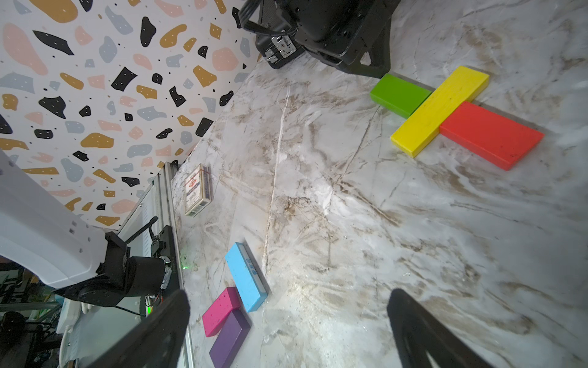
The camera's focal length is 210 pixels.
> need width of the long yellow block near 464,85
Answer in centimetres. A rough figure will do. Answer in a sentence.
The long yellow block near 464,85 is approximately 3 cm in width.
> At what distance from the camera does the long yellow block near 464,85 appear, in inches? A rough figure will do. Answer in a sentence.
Along the camera's viewing axis, the long yellow block near 464,85 is 8 in out.
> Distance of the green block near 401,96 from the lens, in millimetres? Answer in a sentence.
The green block near 401,96 is at a depth of 227 mm.
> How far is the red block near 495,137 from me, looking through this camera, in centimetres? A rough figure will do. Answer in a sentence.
The camera sees the red block near 495,137 at a depth of 17 cm.
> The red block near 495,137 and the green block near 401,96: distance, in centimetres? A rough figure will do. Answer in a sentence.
The green block near 401,96 lies at a distance from the red block near 495,137 of about 9 cm.
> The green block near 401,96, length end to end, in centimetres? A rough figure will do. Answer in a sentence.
End to end, the green block near 401,96 spans about 6 cm.
